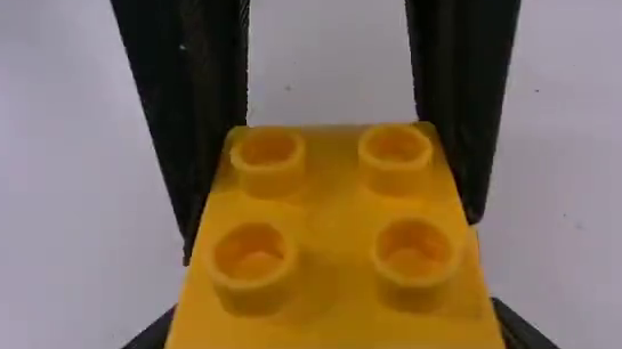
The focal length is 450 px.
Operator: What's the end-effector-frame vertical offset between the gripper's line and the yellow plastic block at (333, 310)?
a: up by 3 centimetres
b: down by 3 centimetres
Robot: a
